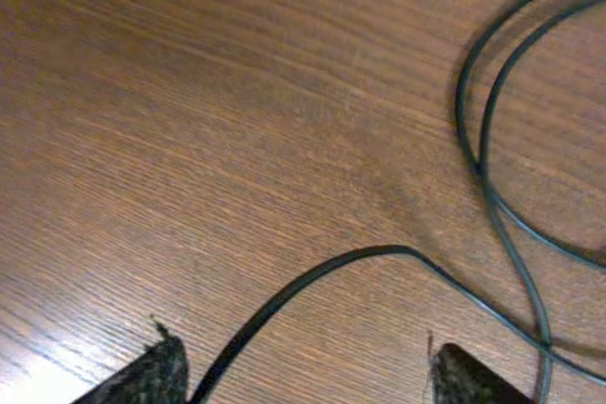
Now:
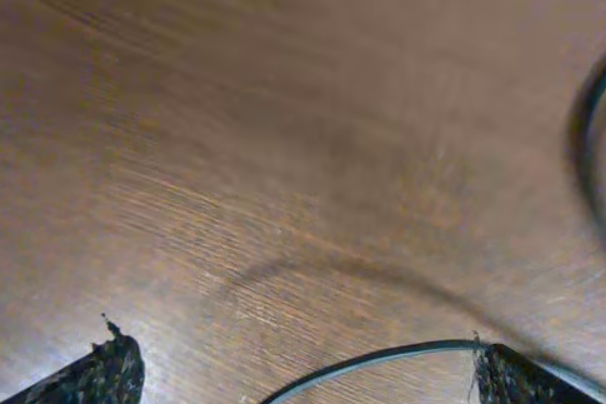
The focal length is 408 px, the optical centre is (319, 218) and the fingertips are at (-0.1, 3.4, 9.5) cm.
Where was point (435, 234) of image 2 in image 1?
[342, 175]
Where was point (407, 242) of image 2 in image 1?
[318, 181]
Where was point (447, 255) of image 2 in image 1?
[352, 193]
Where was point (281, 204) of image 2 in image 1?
[213, 149]
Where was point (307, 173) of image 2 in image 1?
[236, 123]
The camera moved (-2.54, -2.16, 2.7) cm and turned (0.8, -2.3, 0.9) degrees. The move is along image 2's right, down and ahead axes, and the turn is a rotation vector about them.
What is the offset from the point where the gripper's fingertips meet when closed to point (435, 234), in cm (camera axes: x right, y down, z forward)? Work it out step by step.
In image 1: (342, 175)
Lens distortion: small
Without the rotation = (342, 175) rotated by (-0.8, 2.3, -0.9) degrees = (358, 180)
Parallax in x = 358 - 435 = -77 px
Pixels from centre = 358 - 319 = 39 px
Depth = (focal length × move right - pixels from centre × move ahead) / parallax = (408 × (-2.54) - 39 × 2.7) / (-77) = (-1036.32 - 105.3) / (-77) = -1141.62 / (-77) = 14.8 cm
Right of the camera = (x - centre x) × depth / focal length = (435 - 319) × 14.8 / 408 = 4.2 cm
Down from the camera = (y - centre y) × depth / focal length = (234 - 218) × 14.8 / 408 = 0.6 cm
From the fingertips = (right, down, depth) - fingertips = (4.2, 0.6, 14.8) - (-0.1, 3.4, 9.5) = (4.3, -2.8, 5.3) cm
Between the fingers? no
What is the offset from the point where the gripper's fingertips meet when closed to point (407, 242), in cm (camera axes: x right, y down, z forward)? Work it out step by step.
In image 1: (318, 181)
Lens distortion: small
Without the rotation = (318, 181) rotated by (-0.8, 2.3, -0.9) degrees = (334, 187)
Parallax in x = 334 - 407 = -73 px
Pixels from centre = 334 - 319 = 15 px
Depth = (focal length × move right - pixels from centre × move ahead) / parallax = (408 × (-2.54) - 15 × 2.7) / (-73) = (-1036.32 - 40.5) / (-73) = -1076.82 / (-73) = 14.8 cm
Right of the camera = (x - centre x) × depth / focal length = (407 - 319) × 14.8 / 408 = 3.2 cm
Down from the camera = (y - centre y) × depth / focal length = (242 - 218) × 14.8 / 408 = 0.9 cm
From the fingertips = (right, down, depth) - fingertips = (3.2, 0.9, 14.8) - (-0.1, 3.4, 9.5) = (3.3, -2.5, 5.3) cm
Between the fingers? no
